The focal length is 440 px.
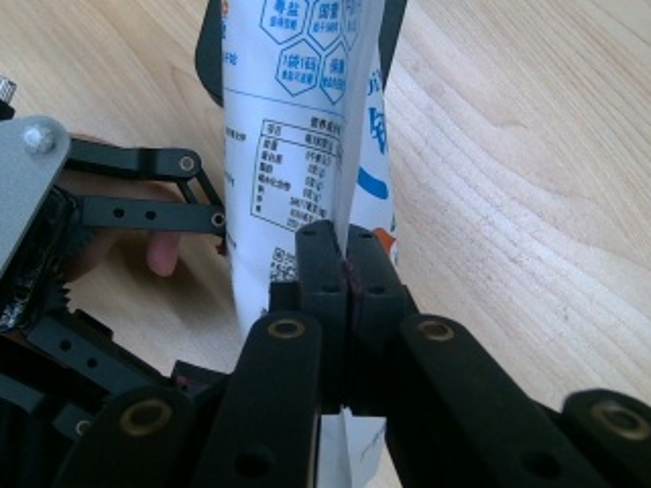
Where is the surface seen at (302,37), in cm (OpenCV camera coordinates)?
(-0.6, -5.6, 11.9)

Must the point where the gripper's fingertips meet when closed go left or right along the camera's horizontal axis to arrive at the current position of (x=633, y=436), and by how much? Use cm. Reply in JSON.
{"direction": "right", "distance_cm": 3.7}

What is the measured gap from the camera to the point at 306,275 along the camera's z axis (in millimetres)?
87

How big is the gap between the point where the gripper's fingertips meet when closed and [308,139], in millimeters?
42

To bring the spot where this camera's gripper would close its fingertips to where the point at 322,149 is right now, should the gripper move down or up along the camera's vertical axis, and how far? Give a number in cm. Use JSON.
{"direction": "up", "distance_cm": 3.6}

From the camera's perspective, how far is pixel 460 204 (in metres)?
0.249

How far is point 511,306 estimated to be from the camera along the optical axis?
0.248m

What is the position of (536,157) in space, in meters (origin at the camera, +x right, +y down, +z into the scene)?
(0.116, -0.048, 0.251)

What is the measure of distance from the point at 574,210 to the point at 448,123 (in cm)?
8.4

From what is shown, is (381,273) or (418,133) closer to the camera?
(381,273)

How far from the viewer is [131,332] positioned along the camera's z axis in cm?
23.7

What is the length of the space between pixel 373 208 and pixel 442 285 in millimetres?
124

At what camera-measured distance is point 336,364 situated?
0.084 meters

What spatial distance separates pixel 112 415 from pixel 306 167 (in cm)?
9.1

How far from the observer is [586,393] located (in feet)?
0.208

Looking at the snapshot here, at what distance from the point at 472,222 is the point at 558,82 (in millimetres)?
92

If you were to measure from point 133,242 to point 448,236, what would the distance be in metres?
0.174

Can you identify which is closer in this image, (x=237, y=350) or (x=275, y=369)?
(x=275, y=369)

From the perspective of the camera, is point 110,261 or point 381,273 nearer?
point 381,273

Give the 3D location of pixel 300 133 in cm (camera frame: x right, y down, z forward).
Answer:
(-0.8, -3.2, 12.8)

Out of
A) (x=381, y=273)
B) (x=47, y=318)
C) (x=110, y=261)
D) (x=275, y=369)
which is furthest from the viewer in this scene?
(x=110, y=261)

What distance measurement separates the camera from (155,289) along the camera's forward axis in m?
0.238

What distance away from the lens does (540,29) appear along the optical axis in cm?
25.4

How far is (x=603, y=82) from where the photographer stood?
0.255m

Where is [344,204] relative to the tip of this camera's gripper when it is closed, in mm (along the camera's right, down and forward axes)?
(4, -19, 1)

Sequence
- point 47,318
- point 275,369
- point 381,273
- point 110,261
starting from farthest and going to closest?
point 110,261 > point 47,318 > point 381,273 > point 275,369

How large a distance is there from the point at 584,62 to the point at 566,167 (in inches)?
2.37
